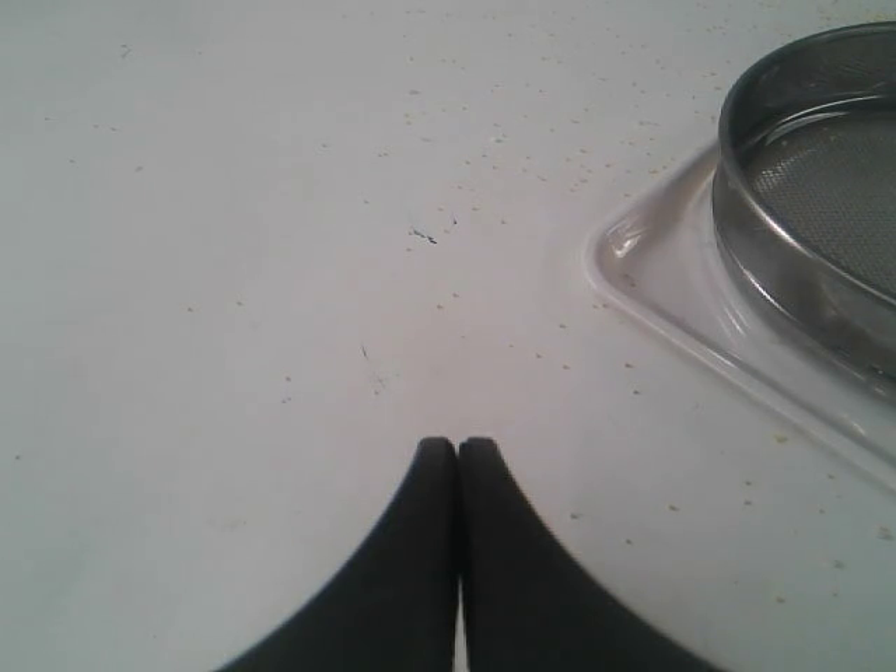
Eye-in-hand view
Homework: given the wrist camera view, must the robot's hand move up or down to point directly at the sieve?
up

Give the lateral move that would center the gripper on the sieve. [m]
0.163 m right

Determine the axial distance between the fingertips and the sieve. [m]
0.218 m

